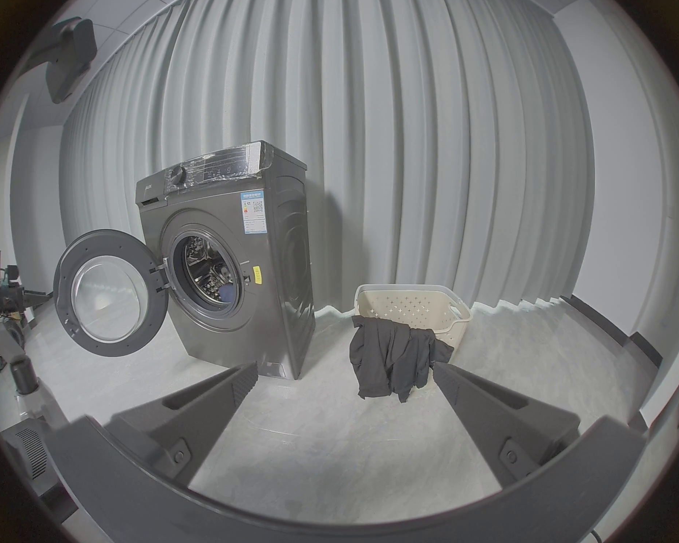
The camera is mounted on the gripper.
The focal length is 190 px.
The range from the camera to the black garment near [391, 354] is 51.4 cm.
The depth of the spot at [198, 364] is 73.9 cm.
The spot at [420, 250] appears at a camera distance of 97.9 cm.
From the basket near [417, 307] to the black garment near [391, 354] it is 32.4 cm.
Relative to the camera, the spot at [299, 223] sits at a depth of 71.4 cm.
